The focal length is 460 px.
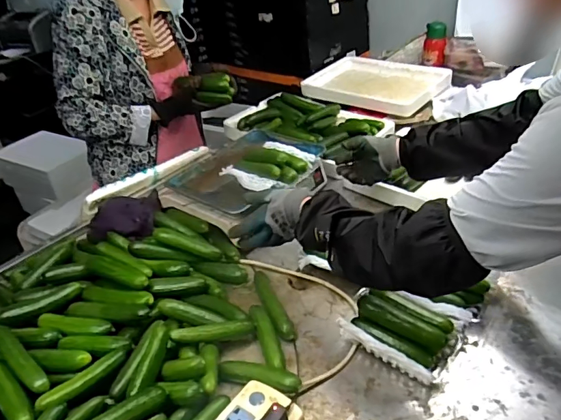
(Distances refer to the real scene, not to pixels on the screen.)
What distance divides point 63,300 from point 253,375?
39.1cm

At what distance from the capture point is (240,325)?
0.762 m

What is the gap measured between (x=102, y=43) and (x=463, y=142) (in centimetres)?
82.9

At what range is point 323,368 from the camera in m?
0.731

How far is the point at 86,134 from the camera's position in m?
1.115

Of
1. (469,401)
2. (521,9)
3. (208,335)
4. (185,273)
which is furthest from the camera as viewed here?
(521,9)

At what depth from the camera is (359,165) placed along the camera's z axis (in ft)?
3.343

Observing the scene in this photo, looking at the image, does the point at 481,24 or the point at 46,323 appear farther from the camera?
the point at 481,24

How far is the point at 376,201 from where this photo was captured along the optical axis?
1.136 meters

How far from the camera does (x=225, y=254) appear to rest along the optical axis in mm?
937

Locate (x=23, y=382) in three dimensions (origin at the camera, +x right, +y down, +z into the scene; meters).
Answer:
(-0.380, 0.255, 0.677)

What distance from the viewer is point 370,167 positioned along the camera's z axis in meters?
1.008

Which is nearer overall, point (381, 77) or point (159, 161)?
point (159, 161)

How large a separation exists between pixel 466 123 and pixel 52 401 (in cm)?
83.6

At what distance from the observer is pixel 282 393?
656mm

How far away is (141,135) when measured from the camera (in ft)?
3.837

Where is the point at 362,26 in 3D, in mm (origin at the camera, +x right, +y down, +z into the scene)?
(362, -816, 2032)

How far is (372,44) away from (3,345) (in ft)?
6.230

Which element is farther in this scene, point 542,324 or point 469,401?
point 542,324

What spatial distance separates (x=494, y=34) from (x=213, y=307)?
142.3cm

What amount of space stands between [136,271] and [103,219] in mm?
186

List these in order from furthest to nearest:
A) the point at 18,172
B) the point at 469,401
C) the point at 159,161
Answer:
the point at 18,172
the point at 159,161
the point at 469,401

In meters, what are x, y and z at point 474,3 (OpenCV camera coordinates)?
(0.692, -0.739, 1.635)
